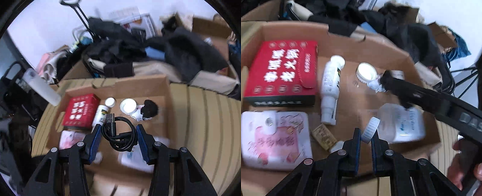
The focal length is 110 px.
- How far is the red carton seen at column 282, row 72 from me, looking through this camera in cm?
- 11.5 cm
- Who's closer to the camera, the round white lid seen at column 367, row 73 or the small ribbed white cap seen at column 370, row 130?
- The small ribbed white cap
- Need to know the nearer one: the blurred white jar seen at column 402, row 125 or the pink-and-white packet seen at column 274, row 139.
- The pink-and-white packet
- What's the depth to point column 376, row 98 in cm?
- 21.1 cm
